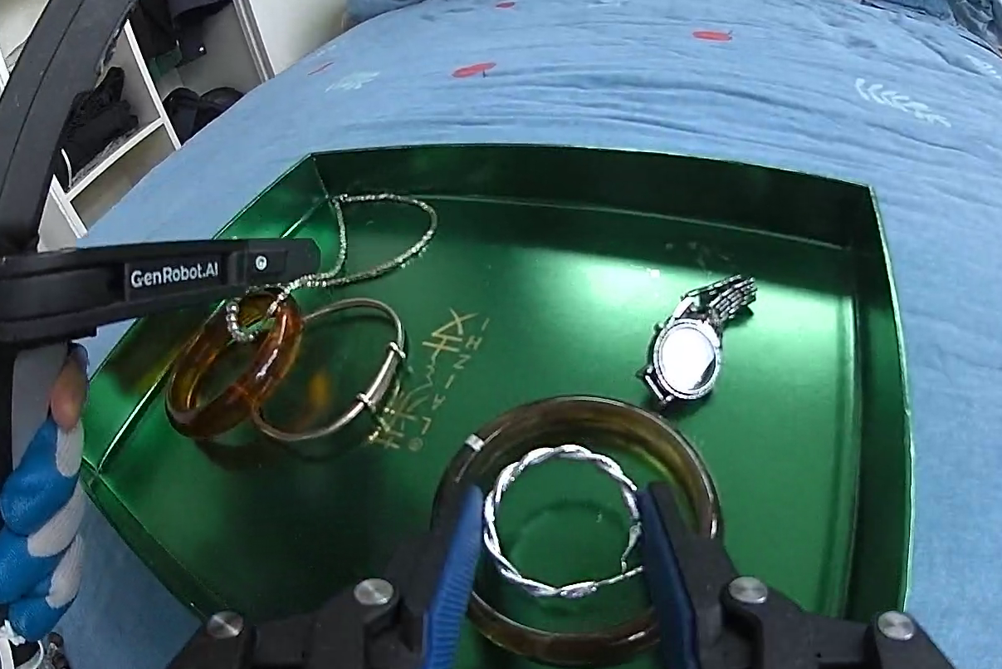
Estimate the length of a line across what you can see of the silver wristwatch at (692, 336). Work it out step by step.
True size ≈ 2.0 cm
Endpoints: (663, 322), (721, 350)
Apparent size = √((721 - 663)² + (350 - 322)²) = 64 px
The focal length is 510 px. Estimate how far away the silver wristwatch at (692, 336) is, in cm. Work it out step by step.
Distance = focal length · true size / apparent size = 510 · 2.0 / 64 = 15.9 cm
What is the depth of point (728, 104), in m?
0.31
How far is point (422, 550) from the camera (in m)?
0.08
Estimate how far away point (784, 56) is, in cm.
38.8
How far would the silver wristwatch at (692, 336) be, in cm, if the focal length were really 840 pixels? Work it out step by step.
Distance = focal length · true size / apparent size = 840 · 2.0 / 64 = 26.2 cm
